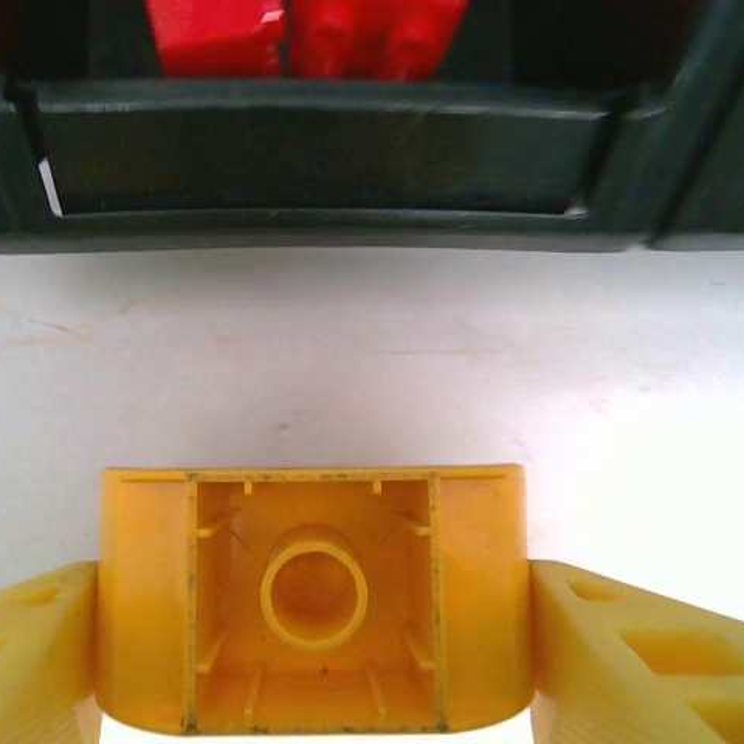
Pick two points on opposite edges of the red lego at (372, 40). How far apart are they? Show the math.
Real size ≈ 3.0 cm
Endpoints: (292, 40), (450, 40)
Apparent size = 450 - 292 = 158 px
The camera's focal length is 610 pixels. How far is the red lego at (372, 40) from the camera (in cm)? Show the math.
Distance = focal length × real size / apparent size = 610 × 3.0 / 158 = 11.6 cm
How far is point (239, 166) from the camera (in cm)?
9.6
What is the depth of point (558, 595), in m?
0.080
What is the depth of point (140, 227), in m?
0.101
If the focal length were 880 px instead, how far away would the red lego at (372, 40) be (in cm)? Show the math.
Distance = focal length × real size / apparent size = 880 × 3.0 / 158 = 16.7 cm
